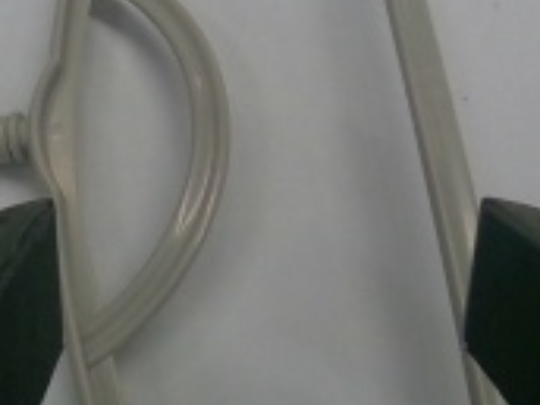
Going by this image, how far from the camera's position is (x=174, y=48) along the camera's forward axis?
0.204m

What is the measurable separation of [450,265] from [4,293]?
0.140m

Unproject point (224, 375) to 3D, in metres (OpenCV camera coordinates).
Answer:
(-0.012, 0.044, 0.172)

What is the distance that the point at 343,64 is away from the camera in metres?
0.215

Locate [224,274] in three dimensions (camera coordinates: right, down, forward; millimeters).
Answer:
(-12, 19, 182)

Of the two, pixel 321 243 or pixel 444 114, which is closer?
pixel 321 243

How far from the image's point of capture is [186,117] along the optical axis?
0.655ft

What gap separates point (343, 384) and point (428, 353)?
0.024 m

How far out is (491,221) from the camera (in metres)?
0.099

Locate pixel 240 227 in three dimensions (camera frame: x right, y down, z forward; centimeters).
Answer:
(-0.9, 0.7, 18.8)

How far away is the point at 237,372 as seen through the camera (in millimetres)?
172

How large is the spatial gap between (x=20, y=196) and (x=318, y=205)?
0.083 metres

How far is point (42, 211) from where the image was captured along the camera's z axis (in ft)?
0.317

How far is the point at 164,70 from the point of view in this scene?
0.205 metres

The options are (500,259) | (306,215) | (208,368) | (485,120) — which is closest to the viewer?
(500,259)

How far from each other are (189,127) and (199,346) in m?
0.064

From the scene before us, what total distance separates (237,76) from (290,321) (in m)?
0.077

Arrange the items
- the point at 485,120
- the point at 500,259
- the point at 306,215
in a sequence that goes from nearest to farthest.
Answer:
the point at 500,259, the point at 306,215, the point at 485,120

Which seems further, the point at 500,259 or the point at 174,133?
the point at 174,133

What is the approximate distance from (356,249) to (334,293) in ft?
0.047

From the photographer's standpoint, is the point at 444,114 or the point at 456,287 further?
the point at 444,114

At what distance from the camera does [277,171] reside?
0.197 meters

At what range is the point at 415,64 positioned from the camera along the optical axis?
0.216 metres
